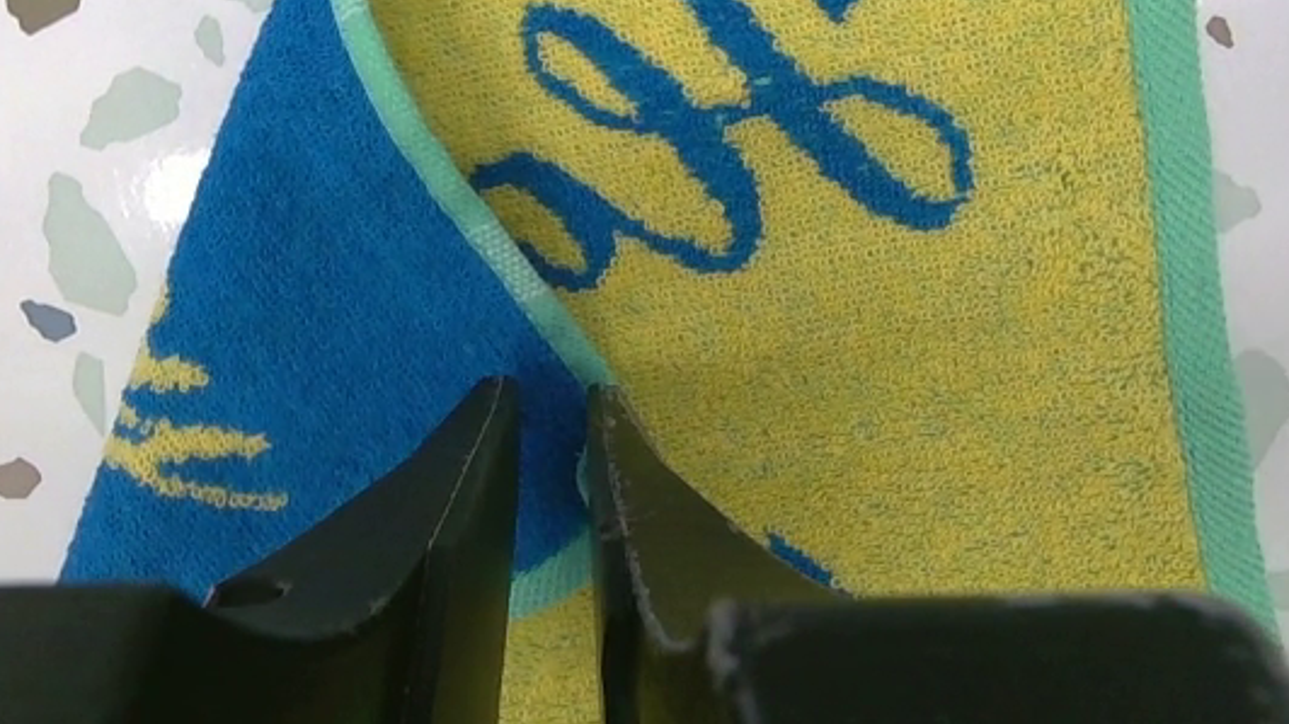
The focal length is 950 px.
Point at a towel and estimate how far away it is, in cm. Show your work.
Position in the image: (745, 83)
Opposite edges: (112, 433), (1204, 127)
Span in the image = √((1204 - 112)² + (433 - 127)²) = 1134 px
Physical span ≈ 17.7 cm
Distance from the camera = focal length · physical span / span in the image = 950 · 17.7 / 1134 = 14.8 cm
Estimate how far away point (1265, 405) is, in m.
0.147
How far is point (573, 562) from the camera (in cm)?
15.6
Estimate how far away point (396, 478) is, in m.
0.103
